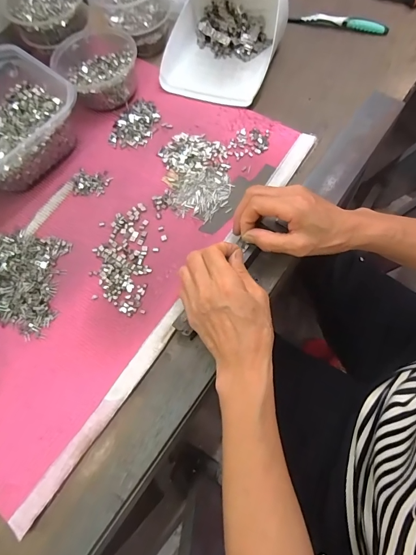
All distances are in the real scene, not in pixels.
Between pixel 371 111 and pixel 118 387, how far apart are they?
0.466 m

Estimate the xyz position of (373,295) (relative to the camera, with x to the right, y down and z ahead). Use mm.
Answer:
(283, 30, 578)

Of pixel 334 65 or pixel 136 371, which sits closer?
pixel 136 371

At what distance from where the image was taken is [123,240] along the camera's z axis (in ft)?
1.353

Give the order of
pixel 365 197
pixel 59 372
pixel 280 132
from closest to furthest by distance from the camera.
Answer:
pixel 59 372
pixel 280 132
pixel 365 197

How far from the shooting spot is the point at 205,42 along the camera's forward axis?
50.9 centimetres

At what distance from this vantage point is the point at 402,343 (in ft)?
1.761

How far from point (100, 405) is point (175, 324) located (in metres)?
0.109

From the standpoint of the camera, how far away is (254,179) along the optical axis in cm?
42.5

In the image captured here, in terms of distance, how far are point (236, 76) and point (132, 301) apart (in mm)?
360

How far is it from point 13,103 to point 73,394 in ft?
1.328

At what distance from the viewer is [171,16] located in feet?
1.753

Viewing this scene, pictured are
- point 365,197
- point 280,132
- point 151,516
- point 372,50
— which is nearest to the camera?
point 280,132

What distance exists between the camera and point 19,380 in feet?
1.229

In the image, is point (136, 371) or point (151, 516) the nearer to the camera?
point (136, 371)

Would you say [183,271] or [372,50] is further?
[372,50]

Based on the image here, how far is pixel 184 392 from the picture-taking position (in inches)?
14.32

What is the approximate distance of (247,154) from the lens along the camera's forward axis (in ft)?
1.421

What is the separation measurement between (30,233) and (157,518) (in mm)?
823

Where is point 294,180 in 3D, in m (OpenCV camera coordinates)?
(0.112, -0.126, 0.432)

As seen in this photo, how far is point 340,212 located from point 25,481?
0.397m

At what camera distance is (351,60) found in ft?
1.597

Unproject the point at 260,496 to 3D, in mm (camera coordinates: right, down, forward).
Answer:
(42, 174, 282)
